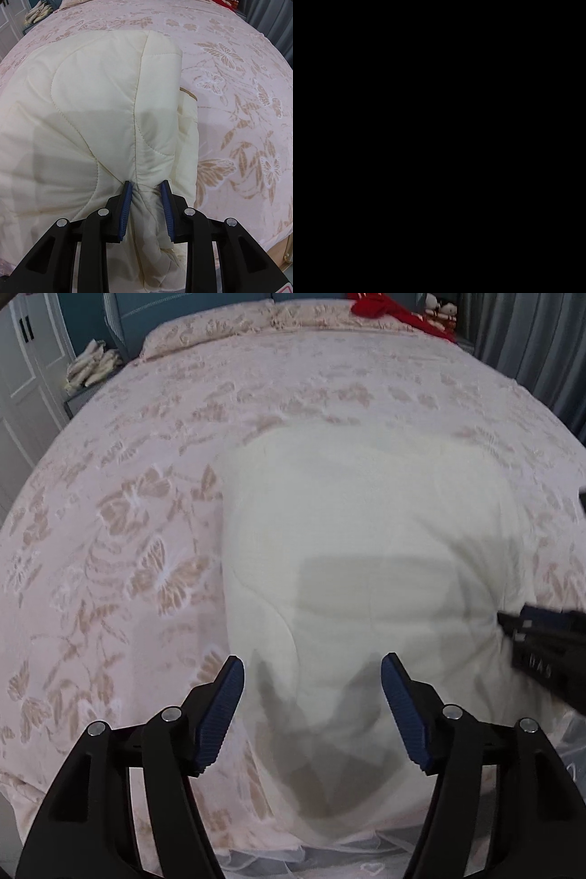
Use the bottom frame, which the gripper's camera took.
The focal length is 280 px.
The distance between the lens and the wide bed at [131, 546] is 0.31 meters.
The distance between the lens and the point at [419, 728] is 0.07 meters.
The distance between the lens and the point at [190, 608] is 0.26 meters.
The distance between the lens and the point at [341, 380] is 0.49 meters.
